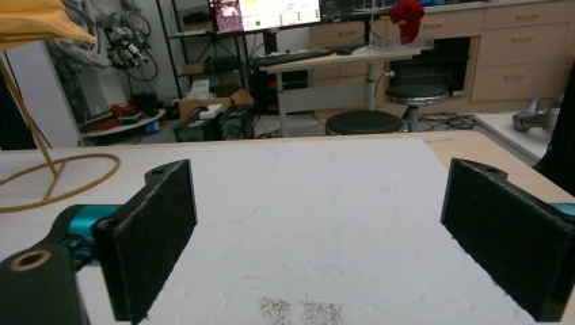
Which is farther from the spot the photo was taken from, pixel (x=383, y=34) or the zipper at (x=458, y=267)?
no zipper in this image

Any round black stool in view? Answer yes or no.
yes

Tell me the distance from the camera to pixel (x=244, y=23). I need it in m.
1.65

